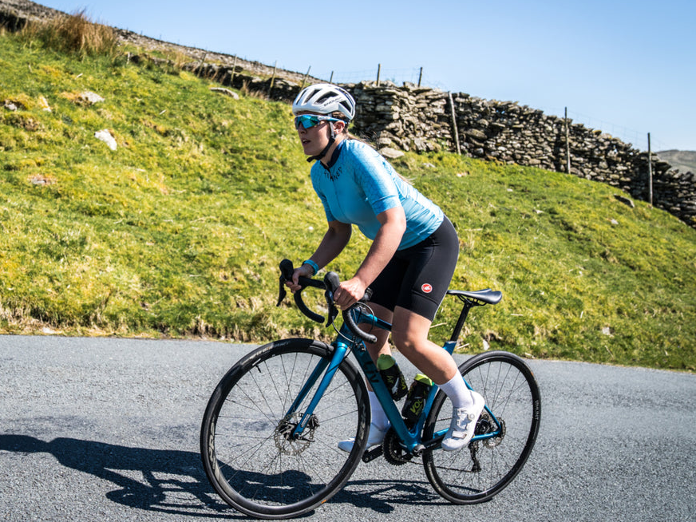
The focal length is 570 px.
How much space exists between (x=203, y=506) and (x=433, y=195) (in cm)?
1280

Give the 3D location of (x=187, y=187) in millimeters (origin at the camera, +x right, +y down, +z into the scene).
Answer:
(-3203, -1470, 11290)

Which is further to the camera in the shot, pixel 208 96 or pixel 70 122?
pixel 208 96

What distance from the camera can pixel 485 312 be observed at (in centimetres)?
890

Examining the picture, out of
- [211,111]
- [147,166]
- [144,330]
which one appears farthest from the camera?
[211,111]

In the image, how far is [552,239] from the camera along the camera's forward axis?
14.3m

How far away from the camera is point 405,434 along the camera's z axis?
10.4 ft

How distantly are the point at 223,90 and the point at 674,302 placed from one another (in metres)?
13.2

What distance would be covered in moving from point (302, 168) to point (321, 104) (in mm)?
11210

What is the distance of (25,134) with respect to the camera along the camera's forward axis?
1042 centimetres

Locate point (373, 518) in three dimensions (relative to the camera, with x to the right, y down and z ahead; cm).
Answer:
(14, 138, 307)

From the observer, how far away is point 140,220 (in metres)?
8.93

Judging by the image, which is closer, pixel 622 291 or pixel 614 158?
pixel 622 291

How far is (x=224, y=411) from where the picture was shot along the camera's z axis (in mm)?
3248

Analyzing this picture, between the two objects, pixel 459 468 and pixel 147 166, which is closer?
pixel 459 468

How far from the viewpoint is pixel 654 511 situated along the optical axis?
11.6 feet

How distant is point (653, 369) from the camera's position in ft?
27.8

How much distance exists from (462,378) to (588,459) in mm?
1764

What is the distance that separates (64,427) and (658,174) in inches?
1005

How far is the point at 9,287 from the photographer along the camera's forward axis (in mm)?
6101

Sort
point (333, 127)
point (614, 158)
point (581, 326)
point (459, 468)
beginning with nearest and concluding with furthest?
point (333, 127) → point (459, 468) → point (581, 326) → point (614, 158)

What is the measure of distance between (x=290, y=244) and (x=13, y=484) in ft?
22.3

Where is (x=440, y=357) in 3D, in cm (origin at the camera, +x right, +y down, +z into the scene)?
(50, 52, 311)
